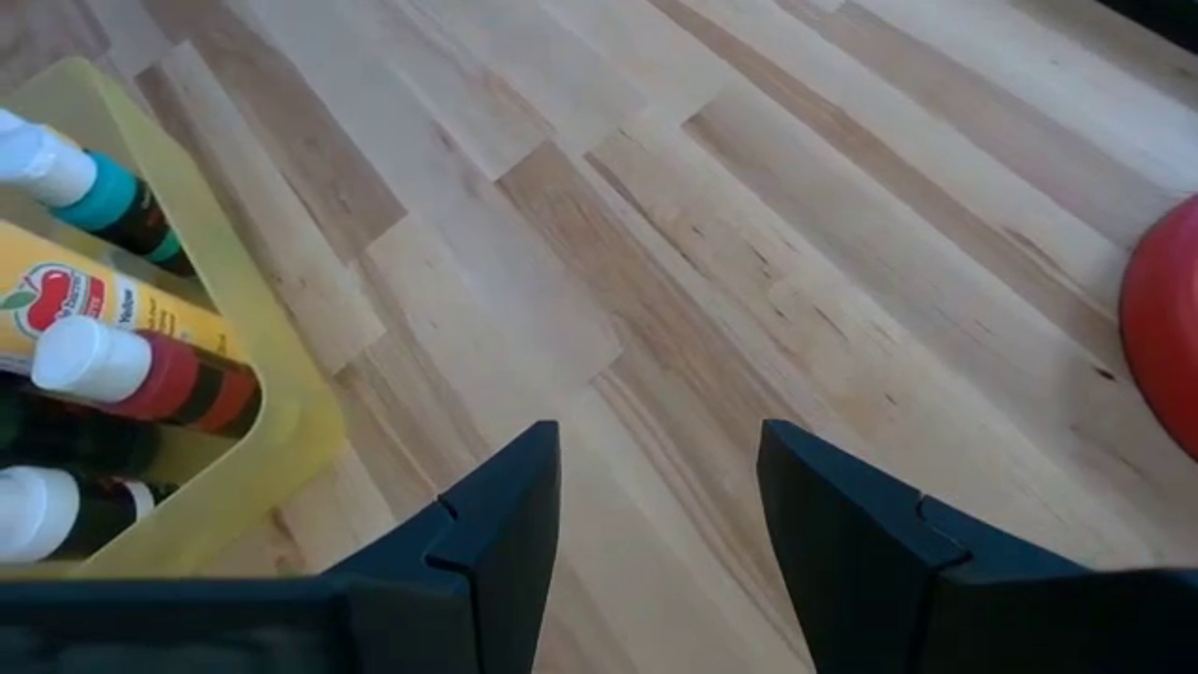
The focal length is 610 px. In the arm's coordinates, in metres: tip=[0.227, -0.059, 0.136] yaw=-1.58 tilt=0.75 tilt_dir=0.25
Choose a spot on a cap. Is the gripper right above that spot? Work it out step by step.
Cap: pixel (94, 358)
Going straight down, the gripper lands at: (723, 508)
Gap right in the image ≈ -0.200 m
Gap up in the image ≈ 0.043 m
Image right, in the arm's axes = (cos(yaw), sin(yaw)) = (cos(-1.58), sin(-1.58)) = (-0.009, -1.000)
Image up, in the arm's axes = (-sin(yaw), cos(yaw)) = (1.000, -0.009)
Move = gap right × image right + gap up × image up = -0.200 × (-0.009, -1.000) + 0.043 × (1.000, -0.009) = (0.045, 0.200) m
New position = tip + move = (0.227, -0.059) + (0.045, 0.200) = (0.272, 0.141) m
Length of the move = √(0.045² + 0.200²) = 0.205 m
Lined up (within 0.02 m)? 0.205 ≥ 0.02, so no
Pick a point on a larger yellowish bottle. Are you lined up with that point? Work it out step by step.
Larger yellowish bottle: pixel (57, 283)
Going straight down, the gripper lands at: (723, 508)
Gap right in the image ≈ -0.221 m
Gap up in the image ≈ 0.071 m
Image right, in the arm's axes = (cos(yaw), sin(yaw)) = (cos(-1.58), sin(-1.58)) = (-0.009, -1.000)
Image up, in the arm's axes = (-sin(yaw), cos(yaw)) = (1.000, -0.009)
Move = gap right × image right + gap up × image up = -0.221 × (-0.009, -1.000) + 0.071 × (1.000, -0.009) = (0.073, 0.220) m
New position = tip + move = (0.227, -0.059) + (0.073, 0.220) = (0.300, 0.161) m
Length of the move = √(0.073² + 0.220²) = 0.232 m
Lined up (within 0.02 m)? 0.232 ≥ 0.02, so no
